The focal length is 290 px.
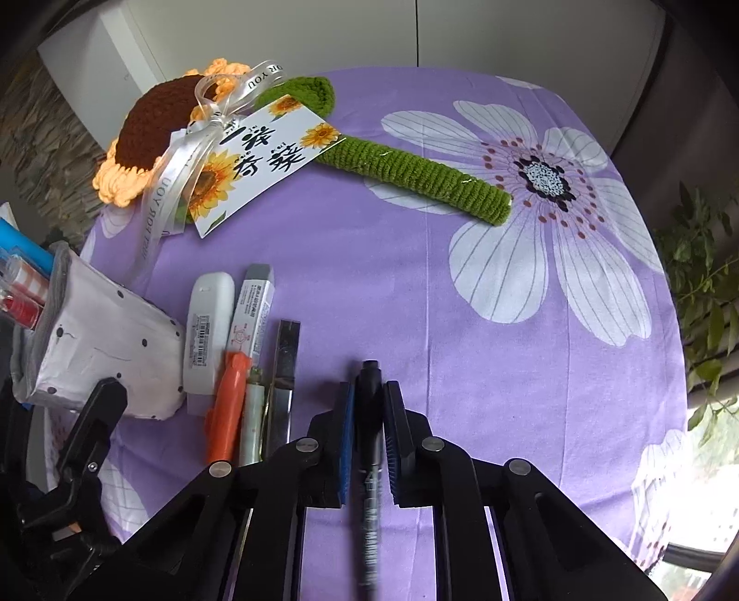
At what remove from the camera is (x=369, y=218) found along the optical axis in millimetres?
163

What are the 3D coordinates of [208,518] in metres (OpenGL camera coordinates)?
(-0.037, -0.047, -0.046)

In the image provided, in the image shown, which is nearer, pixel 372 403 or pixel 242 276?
pixel 372 403

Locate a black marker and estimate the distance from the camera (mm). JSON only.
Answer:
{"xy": [370, 463], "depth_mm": 112}

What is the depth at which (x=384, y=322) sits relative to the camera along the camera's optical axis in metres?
0.140

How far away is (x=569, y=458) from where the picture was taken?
0.104 metres

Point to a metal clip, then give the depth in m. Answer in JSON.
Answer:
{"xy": [284, 370], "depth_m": 0.126}

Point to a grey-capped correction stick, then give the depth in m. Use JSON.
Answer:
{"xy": [254, 310], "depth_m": 0.138}

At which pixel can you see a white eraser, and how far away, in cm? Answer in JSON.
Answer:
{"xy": [208, 328], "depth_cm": 12.9}

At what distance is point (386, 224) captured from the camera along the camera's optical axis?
0.160m

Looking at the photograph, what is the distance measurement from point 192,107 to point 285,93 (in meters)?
0.088

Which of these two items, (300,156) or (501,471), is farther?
(300,156)

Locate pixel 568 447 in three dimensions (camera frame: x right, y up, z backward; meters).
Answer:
(0.102, -0.066, -0.106)

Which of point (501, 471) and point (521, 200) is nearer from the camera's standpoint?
point (501, 471)

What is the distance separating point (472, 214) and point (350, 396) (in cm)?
12.4

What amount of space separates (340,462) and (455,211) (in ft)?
0.492

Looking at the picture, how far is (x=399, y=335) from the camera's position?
5.39 inches

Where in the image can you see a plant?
(702, 287)

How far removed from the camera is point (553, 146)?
0.584 feet

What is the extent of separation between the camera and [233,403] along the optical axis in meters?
0.115

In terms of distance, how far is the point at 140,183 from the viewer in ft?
0.559

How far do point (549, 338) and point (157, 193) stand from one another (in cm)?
25.0

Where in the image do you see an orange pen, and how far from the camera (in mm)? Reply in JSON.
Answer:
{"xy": [229, 407], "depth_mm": 114}
